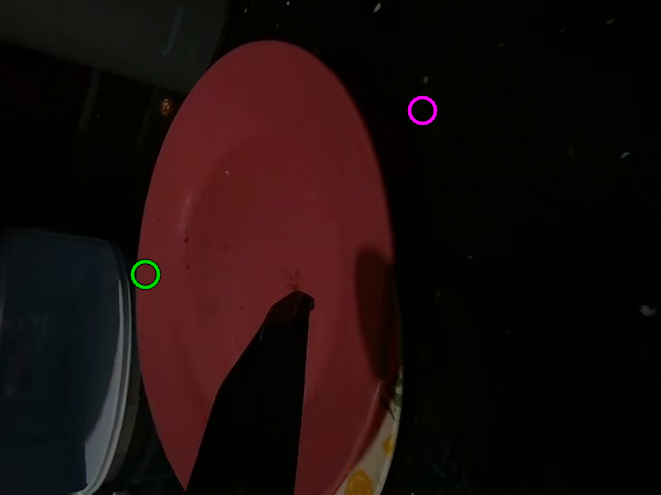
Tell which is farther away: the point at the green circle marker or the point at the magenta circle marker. point at the green circle marker
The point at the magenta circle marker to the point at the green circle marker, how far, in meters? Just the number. 0.215
